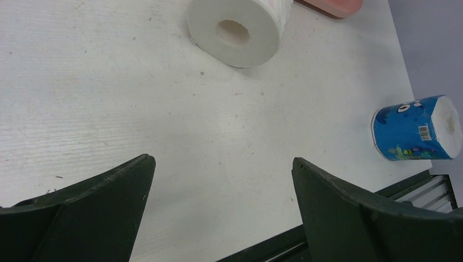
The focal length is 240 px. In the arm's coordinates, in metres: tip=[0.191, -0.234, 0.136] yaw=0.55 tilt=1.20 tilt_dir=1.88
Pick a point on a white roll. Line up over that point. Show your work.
White roll: pixel (237, 27)
Where the gripper would land: (166, 173)
Gap right in the picture: about 0.047 m
Gap up in the picture: about 0.158 m
Picture right, in the arm's axes = (cos(yaw), sin(yaw)) = (cos(0.55), sin(0.55)) = (0.853, 0.523)
Picture up, in the arm's axes = (-sin(yaw), cos(yaw)) = (-0.523, 0.853)
Move = gap right * picture right + gap up * picture up = 0.047 * (0.853, 0.523) + 0.158 * (-0.523, 0.853) = (-0.043, 0.159) m
Goal = tip + move = (0.191, -0.234) + (-0.043, 0.159) = (0.148, -0.075) m
Length of the move = sqrt((-0.043)^2 + 0.159^2) = 0.165 m
Lined up already (within 0.02 m)? 0.165 >= 0.02, so no
